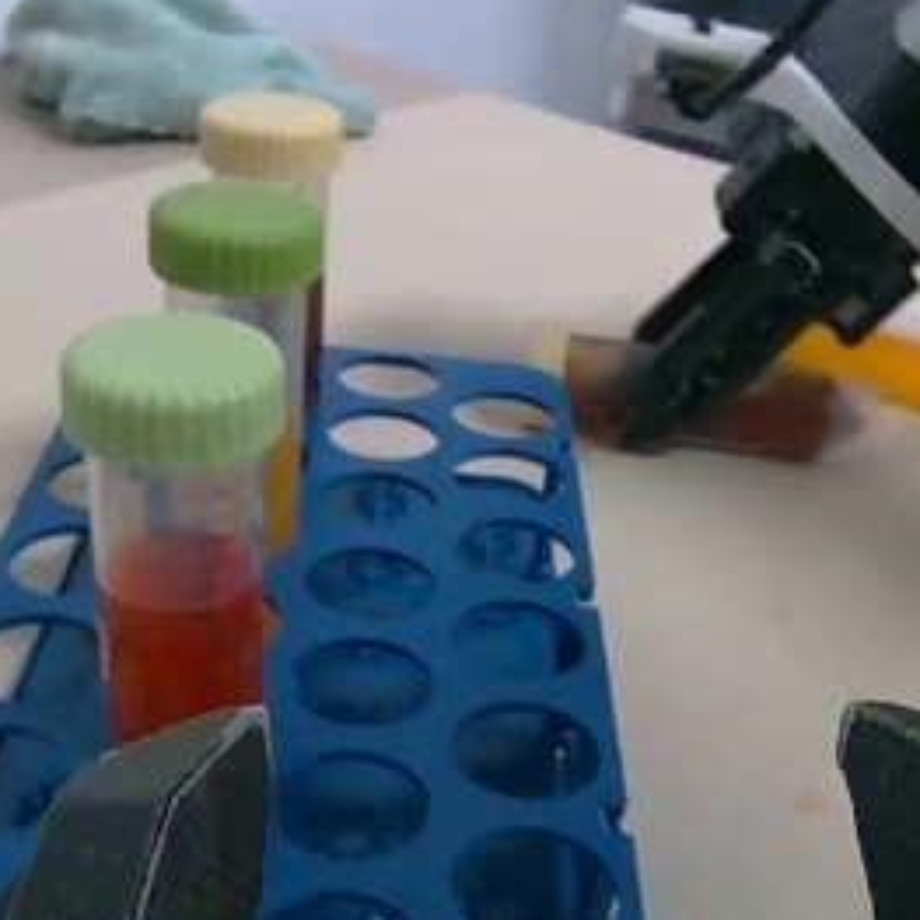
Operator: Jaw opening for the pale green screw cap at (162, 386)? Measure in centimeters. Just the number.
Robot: 3
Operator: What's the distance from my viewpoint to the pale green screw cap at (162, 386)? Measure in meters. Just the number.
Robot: 0.20
